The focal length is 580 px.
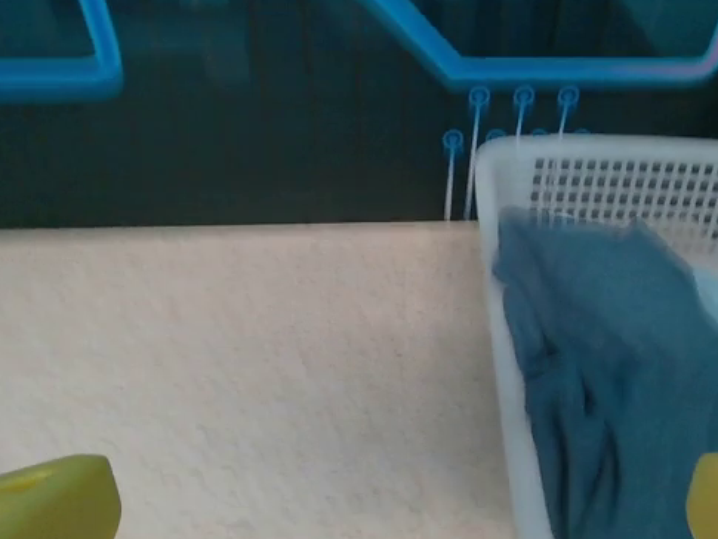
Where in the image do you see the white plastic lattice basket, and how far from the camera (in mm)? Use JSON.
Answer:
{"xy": [613, 165], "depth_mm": 449}

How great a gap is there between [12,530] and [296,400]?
33.3 cm

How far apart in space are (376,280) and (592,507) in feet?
0.900

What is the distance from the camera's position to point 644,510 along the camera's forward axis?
24.0 centimetres

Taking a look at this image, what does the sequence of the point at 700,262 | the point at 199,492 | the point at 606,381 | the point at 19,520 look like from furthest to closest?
the point at 700,262 > the point at 199,492 > the point at 606,381 > the point at 19,520

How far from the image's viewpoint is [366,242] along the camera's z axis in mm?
522

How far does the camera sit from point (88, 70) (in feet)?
1.487

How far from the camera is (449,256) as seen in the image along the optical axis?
505mm

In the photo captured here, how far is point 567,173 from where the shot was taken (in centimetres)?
45.4

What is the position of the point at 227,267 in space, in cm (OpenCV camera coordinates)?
(-11.2, -0.2, 50.5)

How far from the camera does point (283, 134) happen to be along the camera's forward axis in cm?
49.0

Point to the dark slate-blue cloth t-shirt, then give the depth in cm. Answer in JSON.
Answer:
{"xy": [613, 399], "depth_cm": 25.7}

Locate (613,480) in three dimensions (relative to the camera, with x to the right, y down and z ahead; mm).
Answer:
(110, 91, 243)

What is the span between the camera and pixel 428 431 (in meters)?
0.378

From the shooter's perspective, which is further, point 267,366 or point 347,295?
point 347,295

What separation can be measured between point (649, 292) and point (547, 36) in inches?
9.44

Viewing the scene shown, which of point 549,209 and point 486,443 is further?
point 549,209

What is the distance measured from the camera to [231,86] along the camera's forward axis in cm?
46.2

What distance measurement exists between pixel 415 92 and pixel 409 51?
3.4 centimetres
